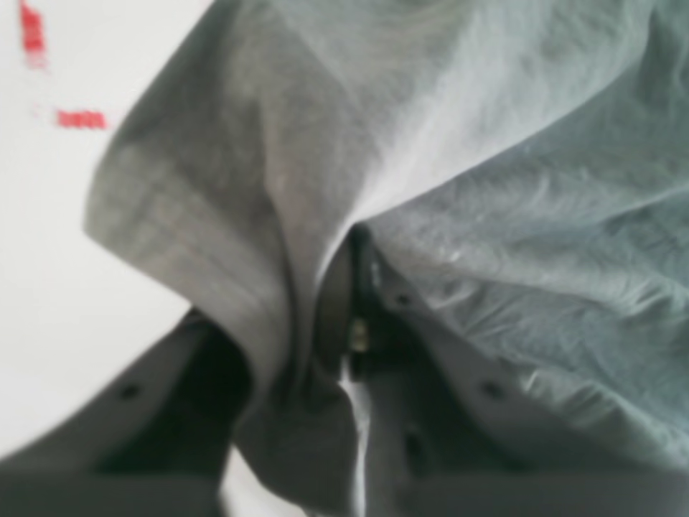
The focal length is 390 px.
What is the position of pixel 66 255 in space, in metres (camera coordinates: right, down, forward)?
(-0.132, -0.001, 0.176)

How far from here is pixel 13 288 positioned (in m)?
0.173

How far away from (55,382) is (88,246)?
2.69 inches

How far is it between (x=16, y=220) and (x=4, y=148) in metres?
0.033

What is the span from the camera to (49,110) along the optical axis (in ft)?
0.561

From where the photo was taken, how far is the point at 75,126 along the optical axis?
0.173 meters

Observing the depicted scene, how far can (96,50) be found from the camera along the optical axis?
17.3cm

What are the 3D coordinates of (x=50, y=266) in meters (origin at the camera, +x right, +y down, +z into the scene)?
(-0.140, 0.004, 0.175)

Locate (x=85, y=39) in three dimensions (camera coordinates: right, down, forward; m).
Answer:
(-0.120, -0.101, 0.172)

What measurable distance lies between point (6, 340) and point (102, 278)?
5.5cm

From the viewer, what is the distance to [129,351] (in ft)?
0.598

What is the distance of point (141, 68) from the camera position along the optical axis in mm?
176

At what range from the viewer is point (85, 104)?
17.3cm

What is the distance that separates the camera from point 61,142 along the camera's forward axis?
173mm

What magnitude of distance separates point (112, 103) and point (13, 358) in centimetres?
13.1

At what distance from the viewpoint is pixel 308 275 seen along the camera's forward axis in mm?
95

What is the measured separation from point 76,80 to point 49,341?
124 mm
